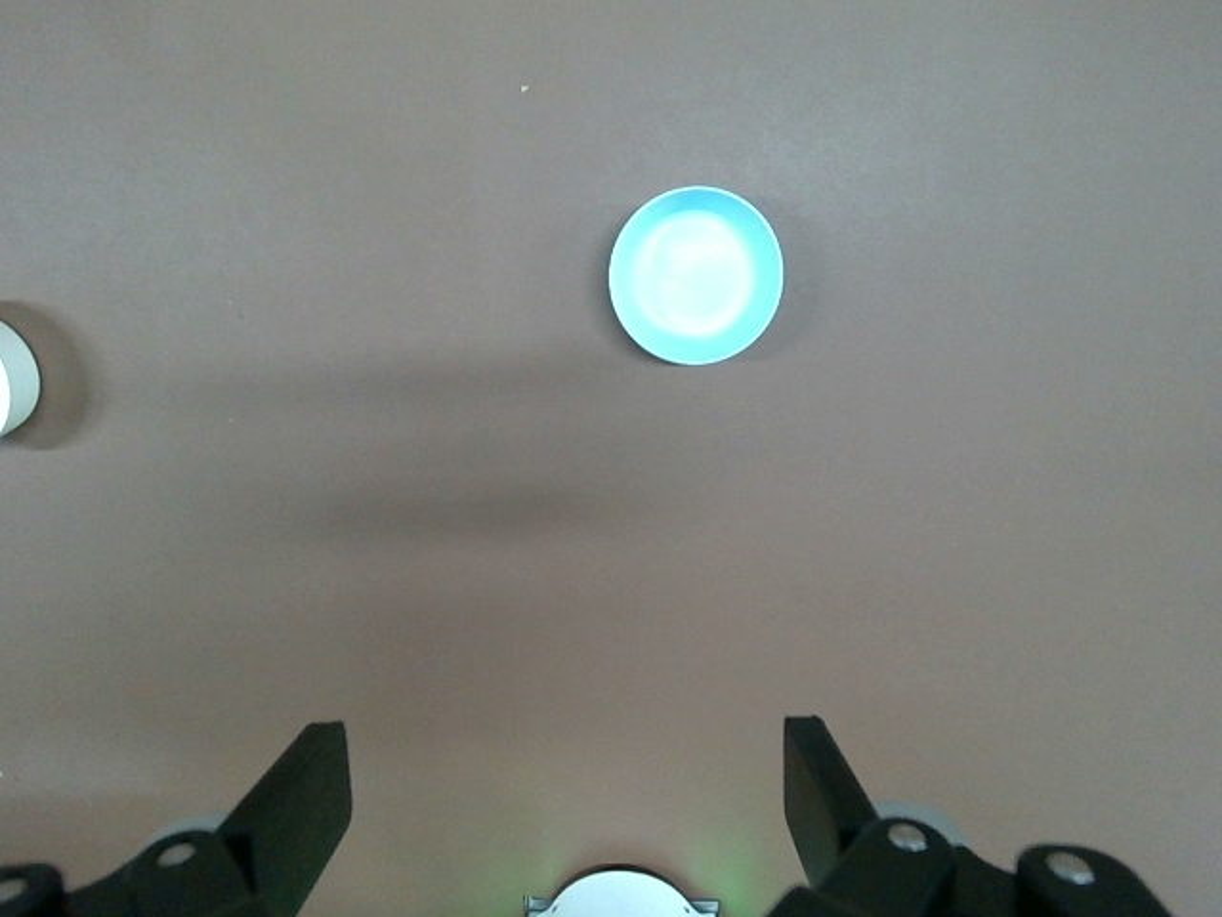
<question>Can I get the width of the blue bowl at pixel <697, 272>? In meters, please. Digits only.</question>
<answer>0.123</answer>
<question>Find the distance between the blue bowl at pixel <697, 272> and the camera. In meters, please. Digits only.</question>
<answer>0.544</answer>
